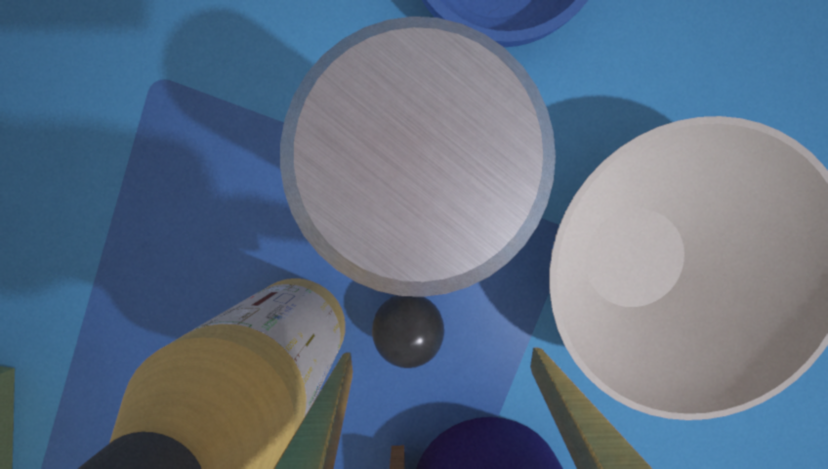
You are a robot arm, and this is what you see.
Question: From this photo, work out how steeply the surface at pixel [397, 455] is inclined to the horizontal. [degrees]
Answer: 90

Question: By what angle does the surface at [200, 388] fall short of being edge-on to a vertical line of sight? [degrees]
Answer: 33

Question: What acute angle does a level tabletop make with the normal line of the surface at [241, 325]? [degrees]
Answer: 1

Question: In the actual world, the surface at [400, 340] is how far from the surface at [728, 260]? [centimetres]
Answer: 18.7

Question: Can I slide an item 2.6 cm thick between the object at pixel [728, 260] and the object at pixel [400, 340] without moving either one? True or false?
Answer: true

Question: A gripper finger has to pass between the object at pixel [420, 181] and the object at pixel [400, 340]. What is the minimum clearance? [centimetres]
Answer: 3.0

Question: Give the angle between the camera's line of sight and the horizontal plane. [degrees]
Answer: 85

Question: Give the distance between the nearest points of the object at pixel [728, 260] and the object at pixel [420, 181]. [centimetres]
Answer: 4.1

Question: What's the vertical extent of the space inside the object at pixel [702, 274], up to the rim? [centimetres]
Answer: 4.5

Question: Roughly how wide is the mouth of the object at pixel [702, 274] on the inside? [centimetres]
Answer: 13.4

